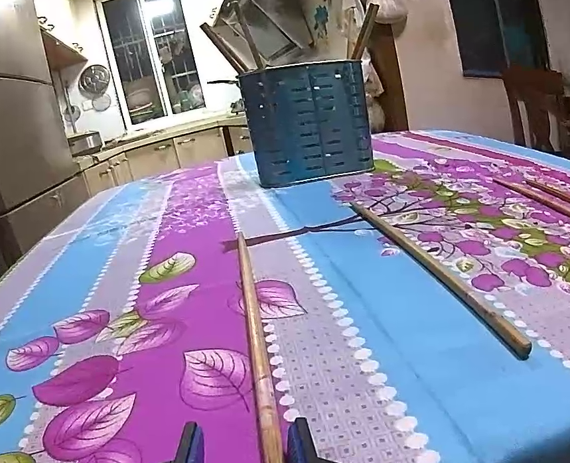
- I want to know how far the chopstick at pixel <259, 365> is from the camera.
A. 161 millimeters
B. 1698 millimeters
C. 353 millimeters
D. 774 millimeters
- A.
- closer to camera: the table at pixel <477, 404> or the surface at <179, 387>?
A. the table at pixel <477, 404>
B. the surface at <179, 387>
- A.
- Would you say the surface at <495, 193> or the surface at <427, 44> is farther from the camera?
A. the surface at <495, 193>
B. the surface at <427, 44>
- B.
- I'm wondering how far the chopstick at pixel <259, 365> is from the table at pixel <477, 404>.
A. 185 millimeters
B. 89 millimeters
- B.
